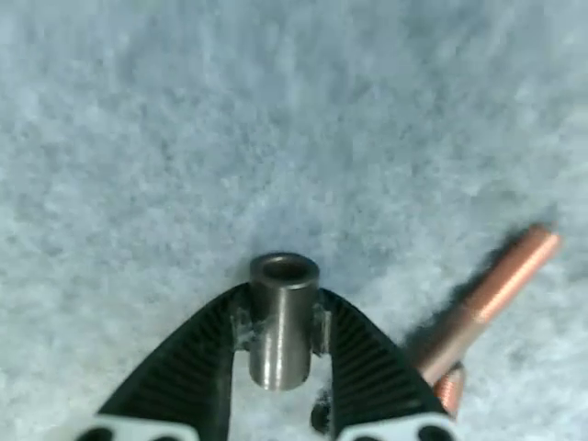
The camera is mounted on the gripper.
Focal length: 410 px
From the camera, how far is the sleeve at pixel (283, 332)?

Approximately 11 centimeters.

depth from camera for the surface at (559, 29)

Approximately 9 centimeters.

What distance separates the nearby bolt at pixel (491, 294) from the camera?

Approximately 11 centimeters.

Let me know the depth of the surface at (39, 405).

Approximately 14 centimeters.

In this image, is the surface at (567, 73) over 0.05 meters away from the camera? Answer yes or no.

Yes.

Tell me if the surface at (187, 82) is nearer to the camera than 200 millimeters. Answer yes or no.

Yes.

